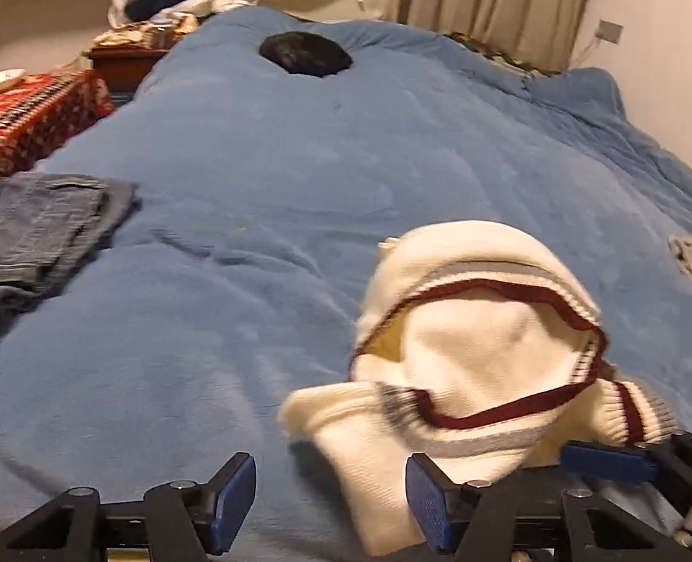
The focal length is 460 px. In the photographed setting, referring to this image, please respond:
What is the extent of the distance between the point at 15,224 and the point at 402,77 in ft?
3.26

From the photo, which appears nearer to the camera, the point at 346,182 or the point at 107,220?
the point at 107,220

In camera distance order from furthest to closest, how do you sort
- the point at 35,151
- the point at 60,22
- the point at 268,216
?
the point at 60,22, the point at 35,151, the point at 268,216

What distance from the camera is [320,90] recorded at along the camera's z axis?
0.96 meters

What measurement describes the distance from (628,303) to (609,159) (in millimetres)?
976

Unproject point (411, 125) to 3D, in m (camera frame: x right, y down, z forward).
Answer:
(0.113, -0.273, 0.771)

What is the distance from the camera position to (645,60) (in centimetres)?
134.1

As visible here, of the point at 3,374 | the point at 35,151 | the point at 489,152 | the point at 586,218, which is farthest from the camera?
the point at 35,151

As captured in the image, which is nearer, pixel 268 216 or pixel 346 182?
pixel 268 216

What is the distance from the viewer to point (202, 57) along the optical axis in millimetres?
1185

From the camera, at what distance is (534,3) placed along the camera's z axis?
1.68 m

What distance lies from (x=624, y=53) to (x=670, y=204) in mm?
994

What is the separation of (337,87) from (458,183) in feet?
1.96

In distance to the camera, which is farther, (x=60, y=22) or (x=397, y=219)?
(x=60, y=22)

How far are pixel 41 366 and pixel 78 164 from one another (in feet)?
1.30

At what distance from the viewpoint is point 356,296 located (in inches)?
14.76

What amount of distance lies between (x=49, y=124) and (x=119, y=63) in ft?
2.75

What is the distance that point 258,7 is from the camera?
1513 mm

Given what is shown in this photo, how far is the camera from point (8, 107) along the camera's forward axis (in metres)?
0.91

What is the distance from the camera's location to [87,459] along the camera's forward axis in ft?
0.59

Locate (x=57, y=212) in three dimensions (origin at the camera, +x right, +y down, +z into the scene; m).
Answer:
(-0.244, -0.068, 0.340)

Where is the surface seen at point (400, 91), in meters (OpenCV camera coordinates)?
(0.118, -0.421, 0.959)

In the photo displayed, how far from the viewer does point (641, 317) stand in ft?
1.33
